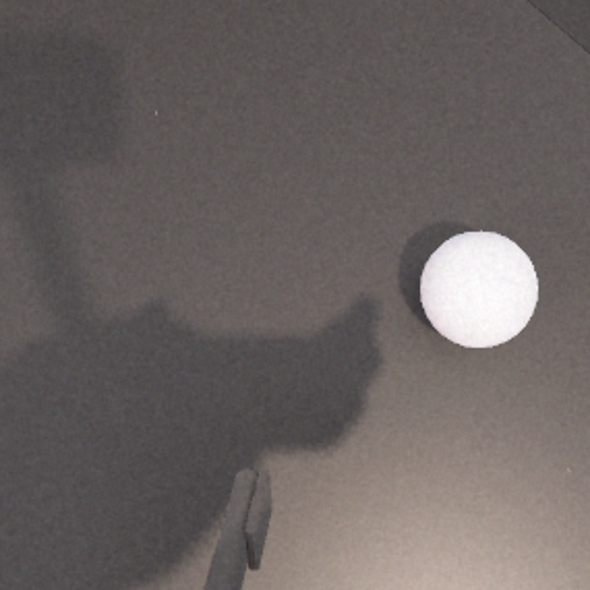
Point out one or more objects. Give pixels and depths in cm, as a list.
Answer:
- ball (479,288): 27.3 cm

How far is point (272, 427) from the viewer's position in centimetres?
30.6

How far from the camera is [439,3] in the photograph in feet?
1.100

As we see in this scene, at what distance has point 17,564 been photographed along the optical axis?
0.296 m

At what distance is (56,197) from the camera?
0.317 m

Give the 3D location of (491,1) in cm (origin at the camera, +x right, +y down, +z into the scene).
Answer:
(8.4, -12.5, 33.6)

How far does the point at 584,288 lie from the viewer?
317 mm

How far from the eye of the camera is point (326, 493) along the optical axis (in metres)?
0.302

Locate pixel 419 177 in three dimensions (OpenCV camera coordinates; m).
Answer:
(0.050, -0.047, 0.323)

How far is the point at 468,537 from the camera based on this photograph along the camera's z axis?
0.301 m

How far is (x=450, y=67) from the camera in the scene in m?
0.331
